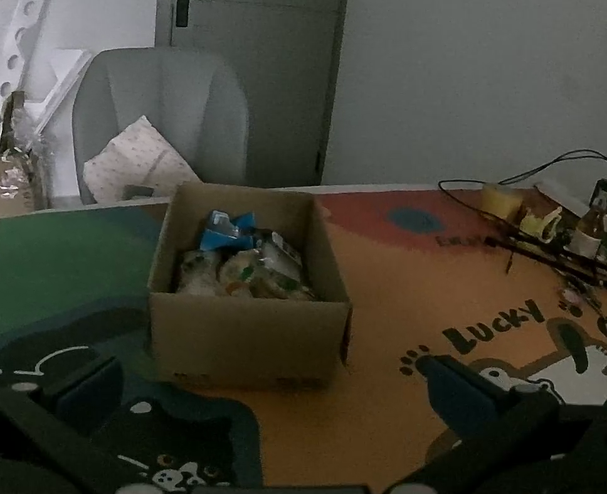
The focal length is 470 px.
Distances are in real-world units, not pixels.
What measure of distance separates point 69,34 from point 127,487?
80.06 inches

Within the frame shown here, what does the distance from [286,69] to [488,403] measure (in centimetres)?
215.6

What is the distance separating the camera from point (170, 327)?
0.34m

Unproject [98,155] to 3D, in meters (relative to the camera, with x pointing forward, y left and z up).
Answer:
(1.052, 0.498, 0.224)

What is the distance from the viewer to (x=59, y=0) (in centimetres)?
152.8

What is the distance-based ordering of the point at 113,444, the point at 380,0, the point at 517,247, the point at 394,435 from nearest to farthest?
the point at 113,444
the point at 394,435
the point at 517,247
the point at 380,0

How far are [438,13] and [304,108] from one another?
91.8 centimetres

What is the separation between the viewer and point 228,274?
432 millimetres

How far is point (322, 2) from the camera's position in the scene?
196.3cm

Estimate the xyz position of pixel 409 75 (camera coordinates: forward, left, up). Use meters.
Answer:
(1.632, -0.401, 0.637)

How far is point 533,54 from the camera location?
3.564 feet

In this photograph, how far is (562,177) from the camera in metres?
1.06

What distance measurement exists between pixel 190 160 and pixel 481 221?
78.2 cm

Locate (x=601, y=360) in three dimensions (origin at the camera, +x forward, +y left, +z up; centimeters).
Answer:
(47.0, -36.0, -13.5)

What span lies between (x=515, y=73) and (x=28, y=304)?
4.192 ft

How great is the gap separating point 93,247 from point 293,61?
176.8 cm

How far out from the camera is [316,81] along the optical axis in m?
2.16

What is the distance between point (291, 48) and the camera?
203.0 cm

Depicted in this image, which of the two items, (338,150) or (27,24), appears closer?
(27,24)

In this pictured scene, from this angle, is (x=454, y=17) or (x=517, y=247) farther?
(x=454, y=17)

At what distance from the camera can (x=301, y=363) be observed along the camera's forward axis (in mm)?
364

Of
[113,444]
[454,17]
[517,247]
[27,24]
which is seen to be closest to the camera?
[113,444]

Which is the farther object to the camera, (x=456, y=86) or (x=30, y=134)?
(x=30, y=134)
